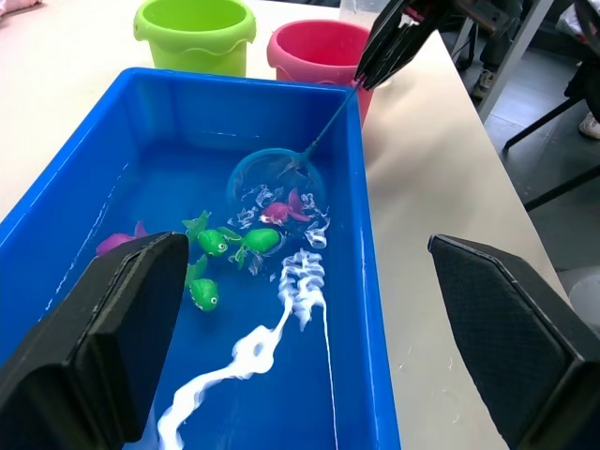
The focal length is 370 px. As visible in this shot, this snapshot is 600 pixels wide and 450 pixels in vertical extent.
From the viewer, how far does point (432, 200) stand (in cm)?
32.9

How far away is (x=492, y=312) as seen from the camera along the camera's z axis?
7.1 centimetres

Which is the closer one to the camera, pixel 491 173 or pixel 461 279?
pixel 461 279

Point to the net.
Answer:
(276, 184)

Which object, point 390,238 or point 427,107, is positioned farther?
point 427,107

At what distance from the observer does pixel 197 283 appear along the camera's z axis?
20.9 centimetres

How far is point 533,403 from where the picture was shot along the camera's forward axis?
0.061 meters

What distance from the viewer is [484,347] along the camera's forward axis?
0.074 m

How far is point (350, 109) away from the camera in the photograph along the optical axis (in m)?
0.258

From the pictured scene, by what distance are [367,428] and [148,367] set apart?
0.096 m

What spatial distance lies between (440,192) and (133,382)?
322 millimetres

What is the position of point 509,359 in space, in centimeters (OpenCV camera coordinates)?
(3.9, 2.5, 6.7)

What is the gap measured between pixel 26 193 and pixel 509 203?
365 millimetres

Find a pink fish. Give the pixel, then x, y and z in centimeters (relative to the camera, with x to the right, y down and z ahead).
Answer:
[283,207], at (-1.1, -1.1, 25.8)

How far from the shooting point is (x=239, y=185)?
0.276 m

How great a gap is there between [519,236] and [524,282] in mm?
282

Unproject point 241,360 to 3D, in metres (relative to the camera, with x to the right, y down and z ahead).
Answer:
(-0.031, 0.074, 0.197)

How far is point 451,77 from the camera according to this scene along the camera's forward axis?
49.7 centimetres

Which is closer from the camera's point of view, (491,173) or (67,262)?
(67,262)
